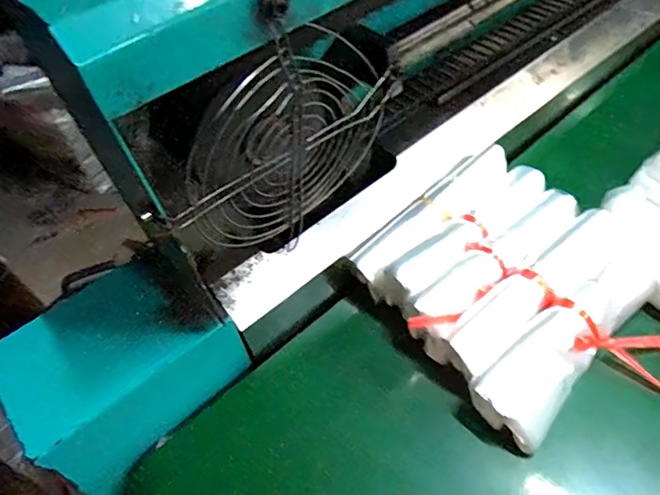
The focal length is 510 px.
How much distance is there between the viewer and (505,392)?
407mm

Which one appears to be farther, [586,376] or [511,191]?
[511,191]

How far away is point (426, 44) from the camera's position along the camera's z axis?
0.426m

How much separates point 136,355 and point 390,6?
1.085 feet

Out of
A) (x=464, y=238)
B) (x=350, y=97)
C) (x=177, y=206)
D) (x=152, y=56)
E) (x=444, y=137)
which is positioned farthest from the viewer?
(x=444, y=137)

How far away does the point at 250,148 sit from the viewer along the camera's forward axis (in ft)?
1.073

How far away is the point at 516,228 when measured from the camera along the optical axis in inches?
18.92

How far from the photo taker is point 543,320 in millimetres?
420

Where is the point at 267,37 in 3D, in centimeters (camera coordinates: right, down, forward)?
(-3.5, -11.9, 28.8)

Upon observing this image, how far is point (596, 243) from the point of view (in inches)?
17.78

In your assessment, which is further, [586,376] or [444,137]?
[444,137]

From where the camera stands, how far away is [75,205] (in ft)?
4.935

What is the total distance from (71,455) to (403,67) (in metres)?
0.398

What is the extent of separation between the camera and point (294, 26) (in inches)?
11.41

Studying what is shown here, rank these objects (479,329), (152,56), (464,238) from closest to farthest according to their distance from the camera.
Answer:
1. (152,56)
2. (479,329)
3. (464,238)

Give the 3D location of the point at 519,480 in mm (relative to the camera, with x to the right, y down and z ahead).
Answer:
(151, 186, 402)

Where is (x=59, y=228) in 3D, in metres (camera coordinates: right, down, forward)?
(-0.742, -0.053, 1.462)

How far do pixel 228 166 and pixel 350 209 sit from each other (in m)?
0.194

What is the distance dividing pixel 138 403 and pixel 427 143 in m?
0.361

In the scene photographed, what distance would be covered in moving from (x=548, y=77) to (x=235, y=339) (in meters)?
0.474

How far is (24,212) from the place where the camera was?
4.442 feet

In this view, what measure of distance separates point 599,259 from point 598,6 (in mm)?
386

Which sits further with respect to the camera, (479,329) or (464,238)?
(464,238)
